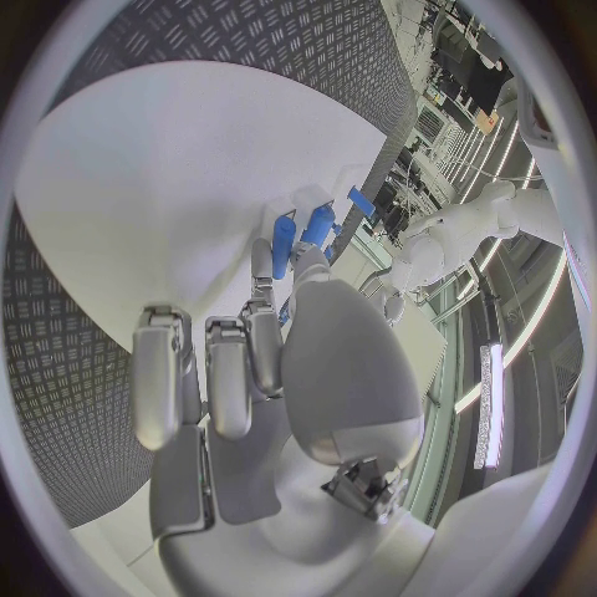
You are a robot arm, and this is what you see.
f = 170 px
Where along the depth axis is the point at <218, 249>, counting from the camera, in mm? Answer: 94mm
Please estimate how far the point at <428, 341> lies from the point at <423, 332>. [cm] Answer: 8.3cm
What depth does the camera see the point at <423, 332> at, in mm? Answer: 1103mm
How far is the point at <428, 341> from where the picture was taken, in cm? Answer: 109.2cm
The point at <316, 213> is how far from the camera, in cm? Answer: 13.4cm
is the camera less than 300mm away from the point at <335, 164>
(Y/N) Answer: Y
